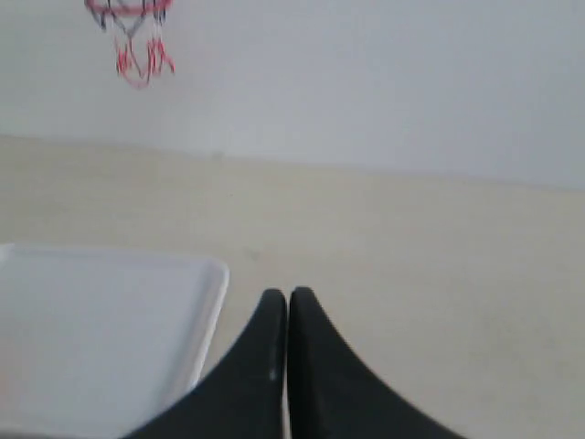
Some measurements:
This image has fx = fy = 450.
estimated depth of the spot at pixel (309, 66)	0.620 metres
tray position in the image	(212, 284)
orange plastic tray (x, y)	not in the image
